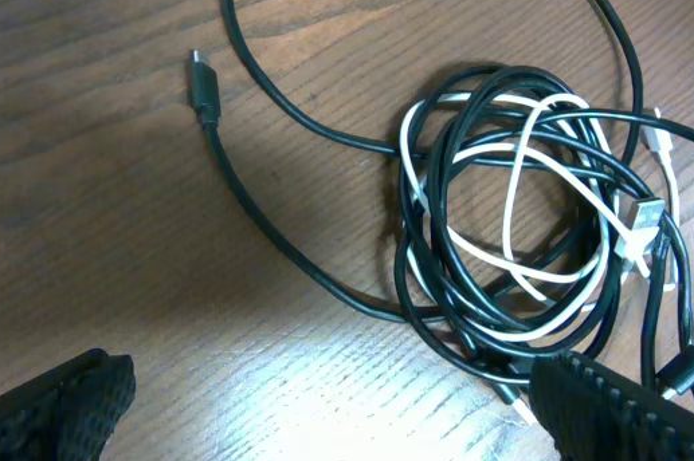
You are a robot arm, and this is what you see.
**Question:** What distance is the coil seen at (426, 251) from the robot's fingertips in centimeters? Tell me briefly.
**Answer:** That's about 8.5 centimeters.

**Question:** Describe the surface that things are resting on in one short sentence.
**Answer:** It is a brown surface with a wood grain and a bright patch of reflected light.

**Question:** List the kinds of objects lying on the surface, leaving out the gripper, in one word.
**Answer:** Cables

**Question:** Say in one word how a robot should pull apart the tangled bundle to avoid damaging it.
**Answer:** Gently

